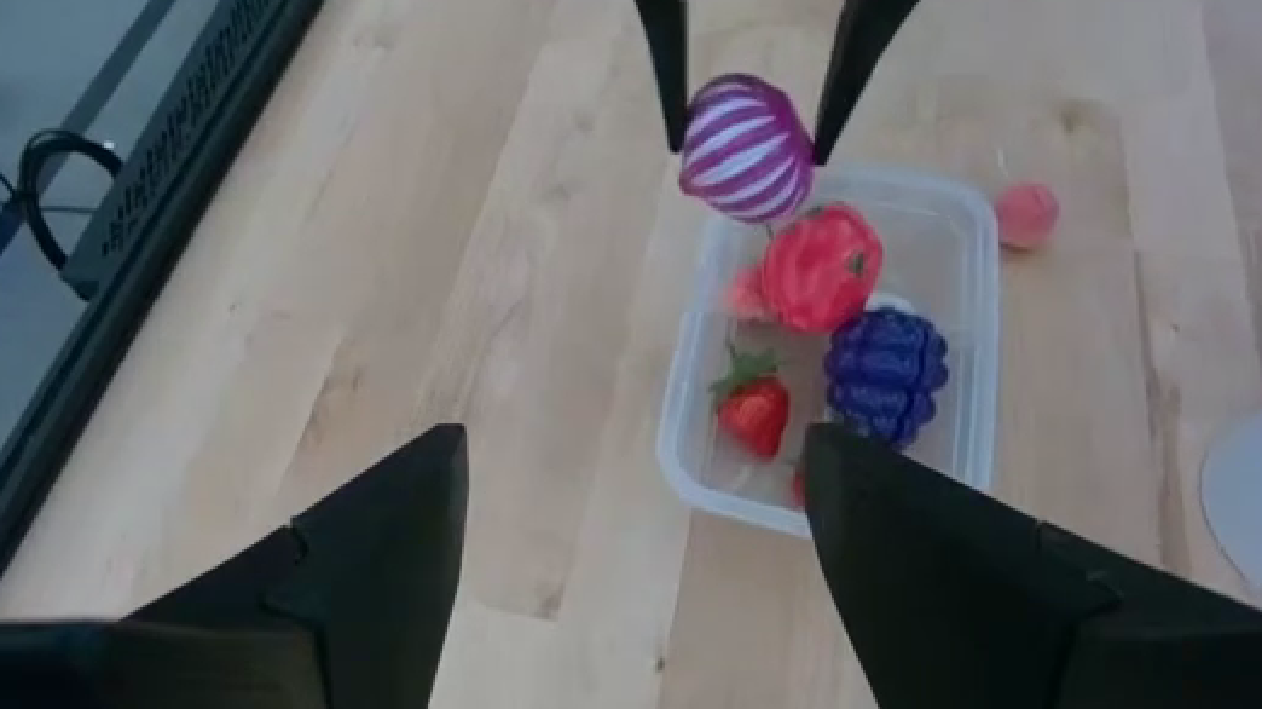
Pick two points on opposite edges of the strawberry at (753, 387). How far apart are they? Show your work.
Real span ≈ 4.1 cm
Opposite edges: (742, 444), (760, 354)
Span in pixels = √((760 − 742)² + (444 − 354)²) = 92 px
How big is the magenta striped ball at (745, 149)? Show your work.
Real span ≈ 5.0 cm
Opposite edges: (745, 76), (745, 221)
Span in pixels = 221 − 76 = 145 px
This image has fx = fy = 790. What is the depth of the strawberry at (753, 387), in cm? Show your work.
Distance = focal length × real span / span in pixels = 790 × 4.1 / 92 = 35.2 cm
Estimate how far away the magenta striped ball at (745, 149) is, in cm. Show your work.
Distance = focal length × real span / span in pixels = 790 × 5.0 / 145 = 27.2 cm
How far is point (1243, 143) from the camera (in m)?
0.407
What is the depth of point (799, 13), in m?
0.484
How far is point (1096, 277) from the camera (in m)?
0.378
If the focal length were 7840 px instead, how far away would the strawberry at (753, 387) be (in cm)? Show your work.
Distance = focal length × real span / span in pixels = 7840 × 4.1 / 92 = 349.4 cm
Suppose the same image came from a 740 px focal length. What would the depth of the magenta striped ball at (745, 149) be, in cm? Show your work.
Distance = focal length × real span / span in pixels = 740 × 5.0 / 145 = 25.5 cm
